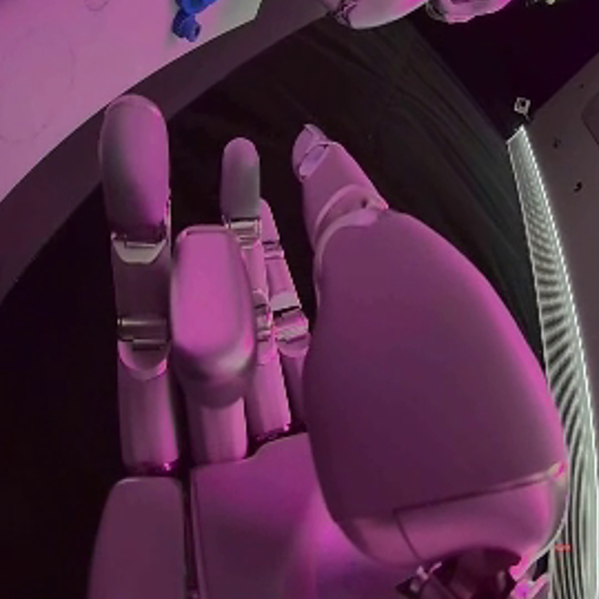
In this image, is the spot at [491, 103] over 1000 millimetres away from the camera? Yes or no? Yes
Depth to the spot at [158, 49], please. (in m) 0.214 metres
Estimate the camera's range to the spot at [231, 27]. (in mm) 299 millimetres
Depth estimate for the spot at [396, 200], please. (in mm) 983 millimetres
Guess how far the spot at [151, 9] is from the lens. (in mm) 173 millimetres
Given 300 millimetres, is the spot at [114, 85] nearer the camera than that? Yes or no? Yes
